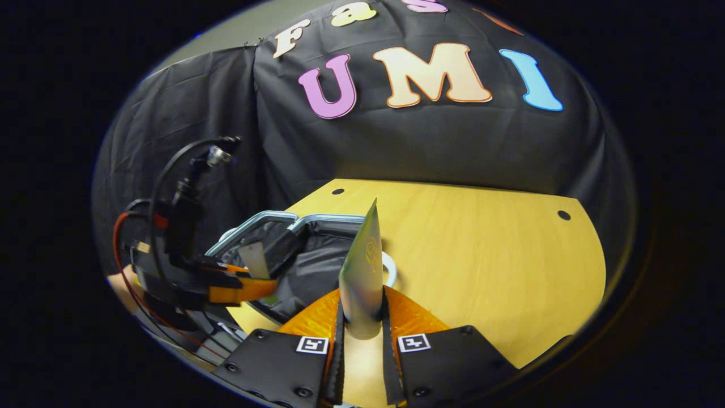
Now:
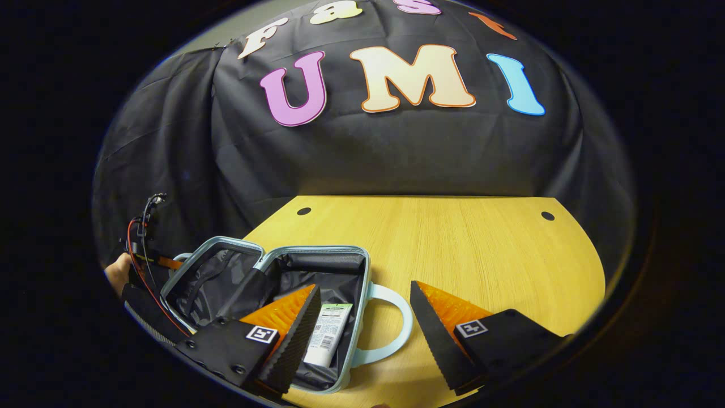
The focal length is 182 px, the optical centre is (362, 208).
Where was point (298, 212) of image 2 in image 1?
[332, 192]
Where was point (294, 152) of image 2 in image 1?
[332, 141]
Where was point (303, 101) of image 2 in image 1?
[337, 97]
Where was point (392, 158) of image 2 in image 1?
[416, 149]
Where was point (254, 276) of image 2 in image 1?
[285, 235]
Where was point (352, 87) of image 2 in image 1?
[378, 85]
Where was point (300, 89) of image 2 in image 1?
[333, 86]
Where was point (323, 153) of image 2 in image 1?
[356, 142]
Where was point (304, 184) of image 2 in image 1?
[340, 169]
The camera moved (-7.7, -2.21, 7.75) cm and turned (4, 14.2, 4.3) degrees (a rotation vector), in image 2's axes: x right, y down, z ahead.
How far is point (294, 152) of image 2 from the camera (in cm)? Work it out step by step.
Match in image 1: (332, 141)
Lens distortion: too large to triangulate
Estimated depth ≈ 63.4 cm
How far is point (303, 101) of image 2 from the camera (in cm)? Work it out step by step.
Match in image 1: (337, 97)
Lens distortion: too large to triangulate
Estimated depth ≈ 51.3 cm
